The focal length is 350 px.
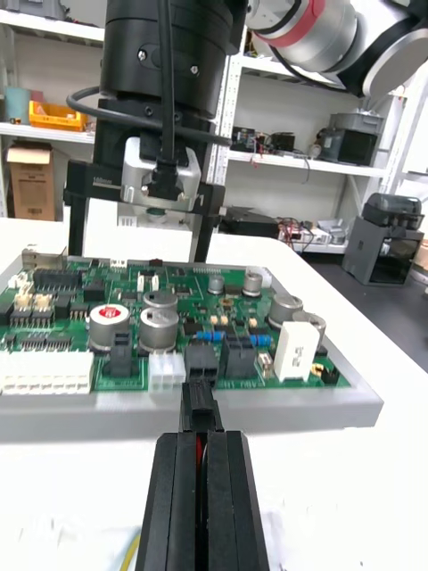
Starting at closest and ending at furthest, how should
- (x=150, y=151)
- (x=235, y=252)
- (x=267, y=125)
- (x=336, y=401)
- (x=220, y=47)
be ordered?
(x=336, y=401), (x=150, y=151), (x=220, y=47), (x=235, y=252), (x=267, y=125)

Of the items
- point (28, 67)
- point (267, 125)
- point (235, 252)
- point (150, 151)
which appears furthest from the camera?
point (267, 125)

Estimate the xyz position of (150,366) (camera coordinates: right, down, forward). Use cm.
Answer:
(-2.6, 3.5, 14.8)

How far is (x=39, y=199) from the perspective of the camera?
232.5cm

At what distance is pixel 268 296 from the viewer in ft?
0.796

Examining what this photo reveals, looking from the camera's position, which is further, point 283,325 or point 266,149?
point 266,149

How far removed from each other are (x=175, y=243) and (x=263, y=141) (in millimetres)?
2243

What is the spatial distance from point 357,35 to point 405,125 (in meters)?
2.948

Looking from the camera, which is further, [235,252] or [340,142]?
[340,142]

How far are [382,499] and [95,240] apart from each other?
667mm

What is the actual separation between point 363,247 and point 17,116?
2.601 m

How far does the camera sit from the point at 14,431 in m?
0.131

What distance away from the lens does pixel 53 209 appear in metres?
2.385

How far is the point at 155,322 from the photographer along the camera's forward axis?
16.7 centimetres

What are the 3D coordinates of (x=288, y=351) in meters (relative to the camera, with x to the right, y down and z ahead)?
(0.034, 0.029, 0.152)

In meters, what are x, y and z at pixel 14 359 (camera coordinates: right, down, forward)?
(-0.079, 0.030, 0.139)

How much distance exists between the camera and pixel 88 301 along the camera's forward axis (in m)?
0.207

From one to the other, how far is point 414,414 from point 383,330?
1832 millimetres

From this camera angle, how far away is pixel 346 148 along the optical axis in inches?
106.00

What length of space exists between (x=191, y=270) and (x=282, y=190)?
3.010 m

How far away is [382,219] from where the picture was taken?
2.551 meters

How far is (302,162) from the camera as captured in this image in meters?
2.676

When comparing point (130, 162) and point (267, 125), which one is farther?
point (267, 125)
